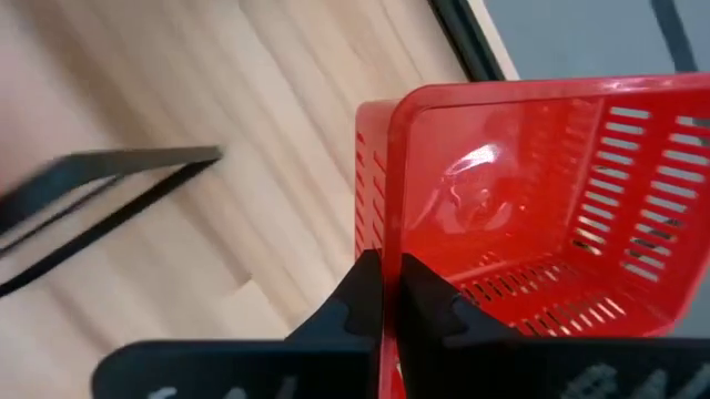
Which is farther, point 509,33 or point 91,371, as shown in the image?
point 509,33

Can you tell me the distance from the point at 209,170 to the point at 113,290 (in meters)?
0.134

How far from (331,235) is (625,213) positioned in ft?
0.693

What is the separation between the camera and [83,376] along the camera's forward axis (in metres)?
0.317

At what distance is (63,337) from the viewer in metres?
0.309

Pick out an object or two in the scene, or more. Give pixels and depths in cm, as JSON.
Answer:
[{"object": "red basket", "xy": [533, 187], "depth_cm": 19.2}]

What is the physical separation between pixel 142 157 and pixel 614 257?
23.6 centimetres

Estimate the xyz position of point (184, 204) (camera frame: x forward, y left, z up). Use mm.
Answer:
(302, 140, -2)

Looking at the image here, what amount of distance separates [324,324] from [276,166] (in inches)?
10.02

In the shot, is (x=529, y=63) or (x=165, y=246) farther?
(x=529, y=63)

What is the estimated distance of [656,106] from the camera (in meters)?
0.162

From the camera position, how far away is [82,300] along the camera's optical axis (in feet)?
1.003

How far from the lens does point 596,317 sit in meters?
0.167

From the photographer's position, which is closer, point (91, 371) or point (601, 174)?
point (601, 174)

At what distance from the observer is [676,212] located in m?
0.158

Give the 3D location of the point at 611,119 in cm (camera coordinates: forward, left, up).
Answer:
(18.0, -13.0, 4.2)

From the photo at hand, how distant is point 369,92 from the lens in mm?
303

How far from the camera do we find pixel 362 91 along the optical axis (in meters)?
0.303
